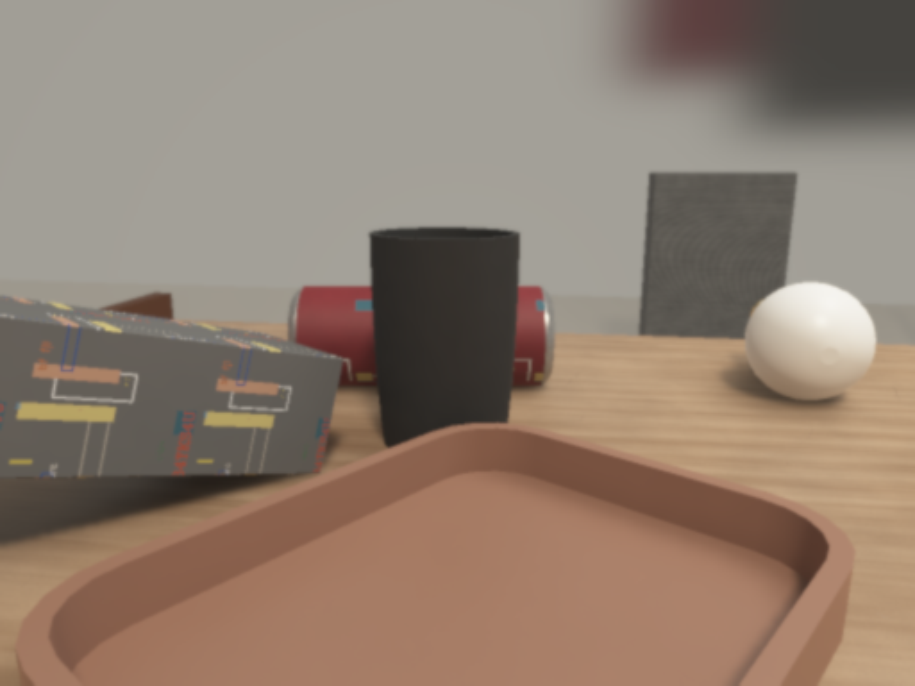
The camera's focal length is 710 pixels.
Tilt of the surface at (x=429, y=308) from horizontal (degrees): 89°
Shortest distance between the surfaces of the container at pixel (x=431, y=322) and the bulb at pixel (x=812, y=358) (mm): 132 millimetres
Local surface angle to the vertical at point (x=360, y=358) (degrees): 13°
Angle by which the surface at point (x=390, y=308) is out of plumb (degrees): 2°
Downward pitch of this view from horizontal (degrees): 13°
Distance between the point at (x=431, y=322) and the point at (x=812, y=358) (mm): 188 millimetres
